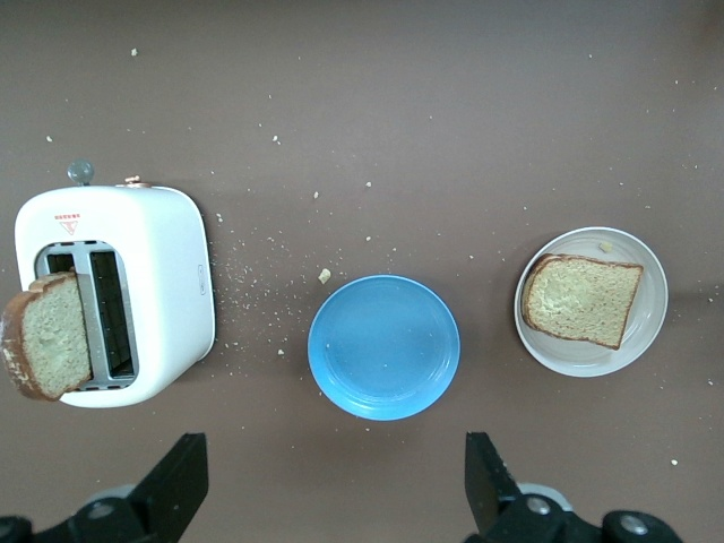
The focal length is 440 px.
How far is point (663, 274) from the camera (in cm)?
56.2
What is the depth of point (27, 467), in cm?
62.6
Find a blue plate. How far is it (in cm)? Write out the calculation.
Position in the image: (382, 334)
Endpoints: (317, 314), (450, 380)
Size in the image = sqrt((450 - 317)^2 + (380 - 314)^2) = 148 px
Physical size: about 19.6 cm
Depth = focal length * physical size / size in the image = 440 * 19.6 / 148 = 58.3 cm
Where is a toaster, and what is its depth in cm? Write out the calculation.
Position in the image: (131, 238)
Endpoints: (102, 185), (134, 403)
Size in the image = sqrt((134 - 102)^2 + (403 - 185)^2) = 220 px
Physical size: about 21.6 cm
Depth = focal length * physical size / size in the image = 440 * 21.6 / 220 = 43.2 cm
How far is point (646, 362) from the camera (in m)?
0.593
